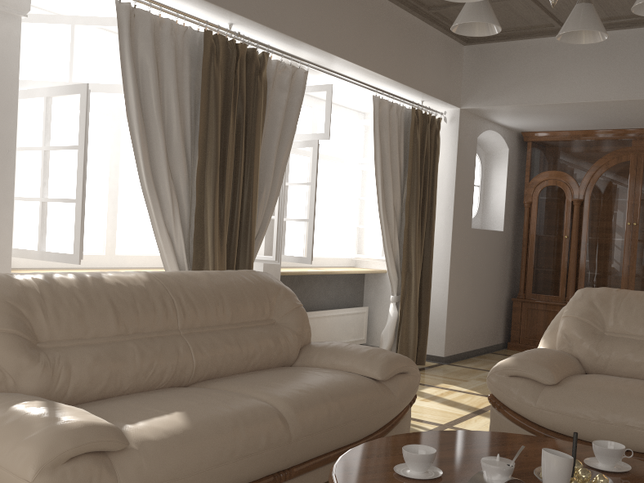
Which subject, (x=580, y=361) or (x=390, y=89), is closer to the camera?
(x=580, y=361)

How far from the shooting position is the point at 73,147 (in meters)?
3.77

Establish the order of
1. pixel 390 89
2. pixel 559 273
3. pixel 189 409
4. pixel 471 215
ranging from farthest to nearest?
pixel 559 273, pixel 471 215, pixel 390 89, pixel 189 409

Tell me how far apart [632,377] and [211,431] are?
2356 millimetres

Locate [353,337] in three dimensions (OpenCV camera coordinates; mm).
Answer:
(293, 896, 6704)

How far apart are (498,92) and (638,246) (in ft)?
6.99

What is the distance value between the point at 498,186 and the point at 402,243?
184 centimetres

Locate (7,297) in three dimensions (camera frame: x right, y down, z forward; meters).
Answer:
(-1.07, 0.19, 2.51)

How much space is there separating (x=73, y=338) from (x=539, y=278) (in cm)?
575

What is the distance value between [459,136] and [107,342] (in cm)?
446

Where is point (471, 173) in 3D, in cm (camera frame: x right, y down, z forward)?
(139, -63, 673)

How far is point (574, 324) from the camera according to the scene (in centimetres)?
388

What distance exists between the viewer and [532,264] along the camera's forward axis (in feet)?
24.6

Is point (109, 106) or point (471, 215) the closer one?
point (109, 106)

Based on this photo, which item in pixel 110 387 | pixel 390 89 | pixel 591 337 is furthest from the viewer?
pixel 390 89

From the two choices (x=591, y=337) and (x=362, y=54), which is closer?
(x=591, y=337)

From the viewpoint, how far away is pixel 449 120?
257 inches

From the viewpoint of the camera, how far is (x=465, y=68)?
6.45 metres

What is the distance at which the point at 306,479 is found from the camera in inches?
113

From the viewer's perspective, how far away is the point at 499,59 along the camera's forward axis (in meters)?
6.26

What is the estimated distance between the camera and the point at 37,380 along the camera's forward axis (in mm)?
2427

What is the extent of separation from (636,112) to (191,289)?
455 cm

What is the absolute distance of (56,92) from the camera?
3858 mm
